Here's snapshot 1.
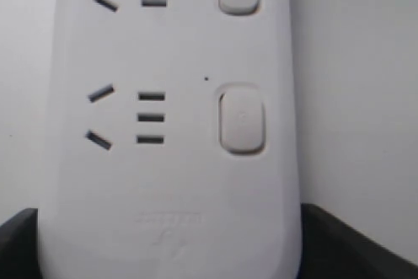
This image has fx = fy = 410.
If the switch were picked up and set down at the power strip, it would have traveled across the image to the left.
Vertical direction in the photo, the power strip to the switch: up.
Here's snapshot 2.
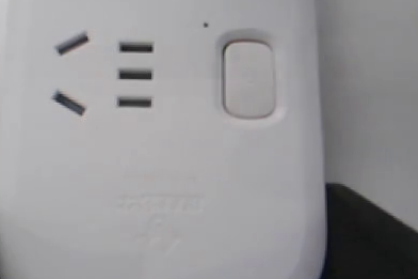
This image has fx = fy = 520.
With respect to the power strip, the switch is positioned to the right in the frame.
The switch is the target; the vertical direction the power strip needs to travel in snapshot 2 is up.
